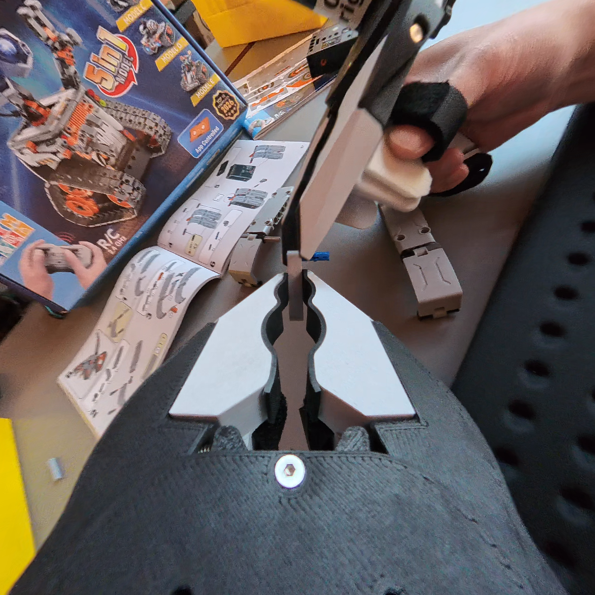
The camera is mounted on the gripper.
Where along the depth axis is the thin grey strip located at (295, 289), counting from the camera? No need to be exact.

The depth is 13 cm.

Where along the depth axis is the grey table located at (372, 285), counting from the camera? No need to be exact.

The depth is 19 cm.

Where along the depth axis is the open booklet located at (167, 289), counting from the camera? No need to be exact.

The depth is 25 cm.

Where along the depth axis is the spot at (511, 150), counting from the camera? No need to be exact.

The depth is 19 cm.

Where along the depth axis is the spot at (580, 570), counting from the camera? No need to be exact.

The depth is 9 cm.

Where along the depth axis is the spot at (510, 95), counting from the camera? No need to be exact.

The depth is 13 cm.

